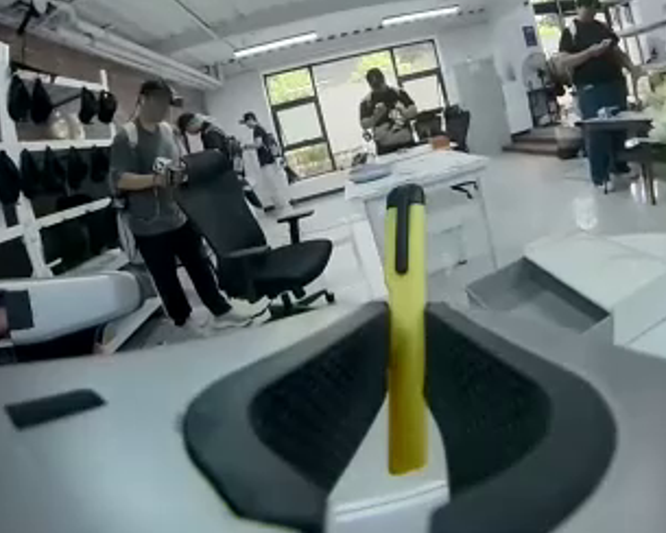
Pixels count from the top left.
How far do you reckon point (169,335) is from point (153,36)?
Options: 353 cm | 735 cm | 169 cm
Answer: 353 cm
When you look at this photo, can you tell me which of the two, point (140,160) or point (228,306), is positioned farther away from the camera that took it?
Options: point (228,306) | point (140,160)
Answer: point (228,306)
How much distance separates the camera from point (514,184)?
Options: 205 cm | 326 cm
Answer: 326 cm
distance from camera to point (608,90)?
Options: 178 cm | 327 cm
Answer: 178 cm
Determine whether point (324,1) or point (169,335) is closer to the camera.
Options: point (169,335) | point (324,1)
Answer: point (169,335)
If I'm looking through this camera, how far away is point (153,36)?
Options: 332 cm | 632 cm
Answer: 332 cm
